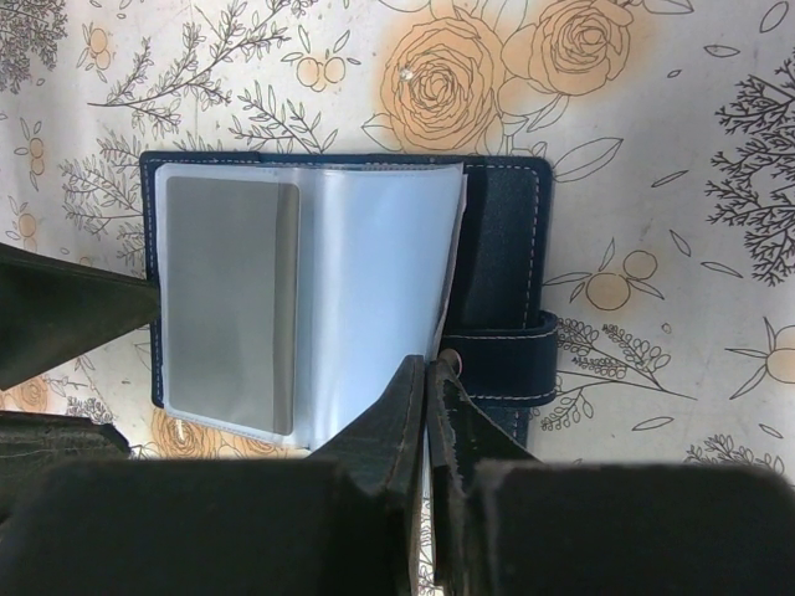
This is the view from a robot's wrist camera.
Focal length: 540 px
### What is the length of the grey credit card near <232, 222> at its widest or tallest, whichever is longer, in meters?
Somewhere around 0.087 meters.

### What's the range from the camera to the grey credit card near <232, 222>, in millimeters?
Close to 182 millimeters.

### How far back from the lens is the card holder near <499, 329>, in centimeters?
Maybe 15.5 centimeters.

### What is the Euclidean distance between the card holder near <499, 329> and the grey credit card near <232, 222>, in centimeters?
Estimated: 9.8 centimeters.

